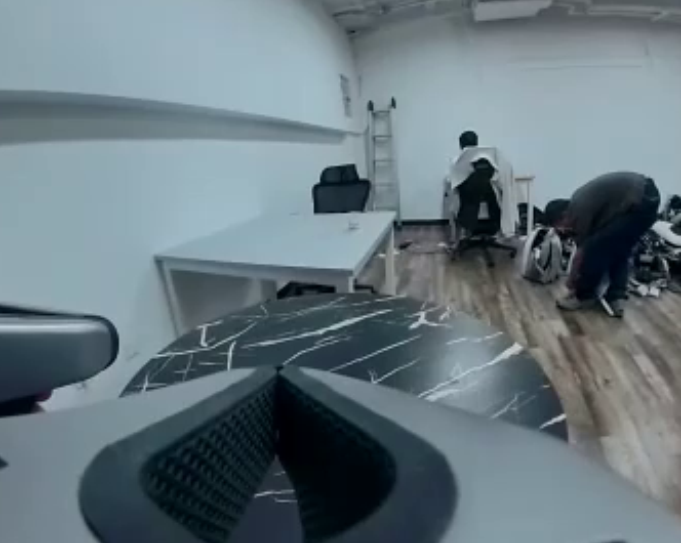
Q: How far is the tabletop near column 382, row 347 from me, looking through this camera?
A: 2.2 ft.
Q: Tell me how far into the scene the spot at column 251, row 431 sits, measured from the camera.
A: 0.3 ft.
